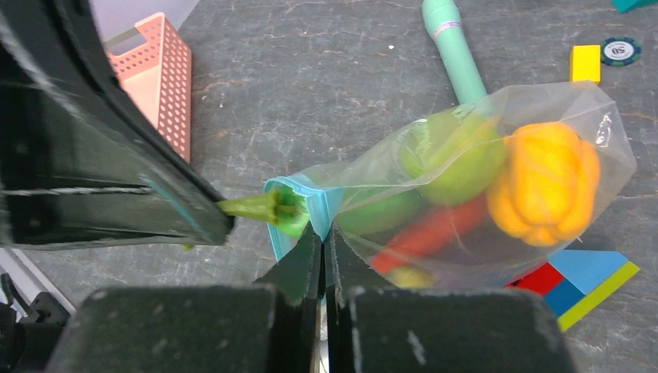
(1) in the picture how much farther away the surface at 485,37 is than the surface at 35,198
Give it in inches.
Solution: 12.5 in
(2) in the picture how much farther away the surface at 381,18 is than the surface at 87,102
Give it in inches.
Solution: 15.6 in
(3) in the picture how much farther away the surface at 109,249 is than the surface at 119,85
Give it in inches.
Solution: 14.7 in
(4) Give me the depth of the surface at 151,47. Give it in inches.
Solution: 24.4 in
(5) Now find how far the surface at 381,18 is from the surface at 109,249. Give it in inches.
Solution: 21.8 in
